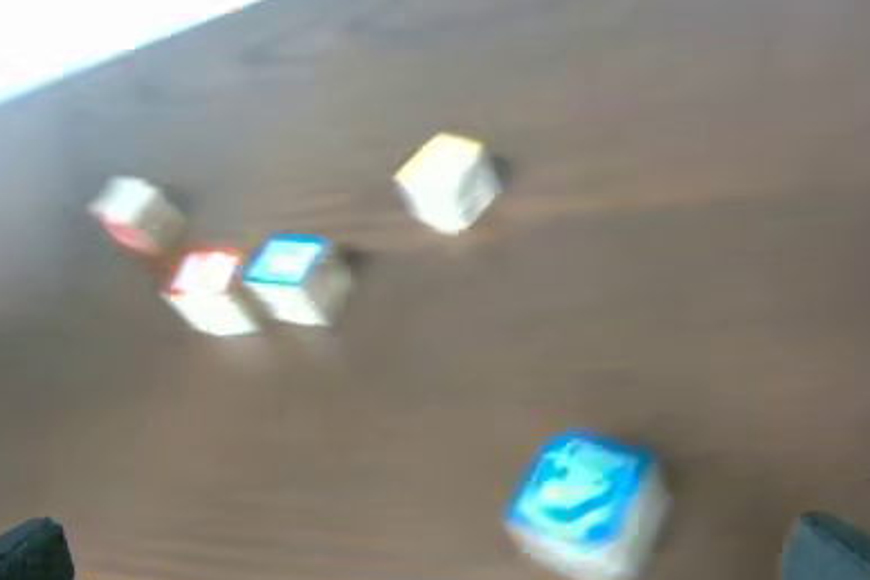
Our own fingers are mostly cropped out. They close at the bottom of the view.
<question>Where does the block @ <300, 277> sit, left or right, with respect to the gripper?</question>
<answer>left</answer>
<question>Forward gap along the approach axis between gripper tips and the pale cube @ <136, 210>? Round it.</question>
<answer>34cm</answer>
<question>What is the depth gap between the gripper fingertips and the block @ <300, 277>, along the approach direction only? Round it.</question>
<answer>23cm</answer>
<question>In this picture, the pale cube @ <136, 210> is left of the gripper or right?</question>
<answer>left</answer>
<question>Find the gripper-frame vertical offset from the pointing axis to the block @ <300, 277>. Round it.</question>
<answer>5cm down</answer>
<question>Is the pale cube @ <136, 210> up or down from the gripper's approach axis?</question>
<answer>down</answer>
